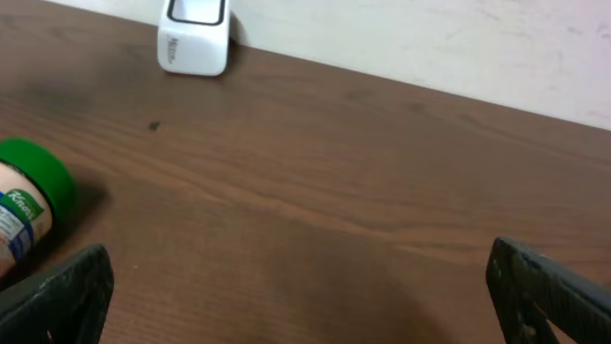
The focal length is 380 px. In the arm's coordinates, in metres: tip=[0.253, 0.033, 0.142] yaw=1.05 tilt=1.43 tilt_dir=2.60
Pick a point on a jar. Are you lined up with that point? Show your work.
Jar: pixel (0, 197)
Spot straight below the gripper: below the picture
Error right in the picture ≈ -0.157 m
Error up in the picture ≈ 0.097 m
Picture right, in the arm's axes = (cos(yaw), sin(yaw)) = (cos(1.05), sin(1.05)) = (0.498, 0.867)
Picture up, in the arm's axes = (-sin(yaw), cos(yaw)) = (-0.867, 0.498)
Move = error right × picture right + error up × picture up = -0.157 × (0.498, 0.867) + 0.097 × (-0.867, 0.498) = (-0.162, -0.088) m
New position = tip + move = (0.253, 0.033) + (-0.162, -0.088) = (0.091, -0.055) m
Distance to move = √((-0.162)² + (-0.088)²) = 0.184 m
Lined up (within 0.02 m)? 0.184 ≥ 0.02, so no
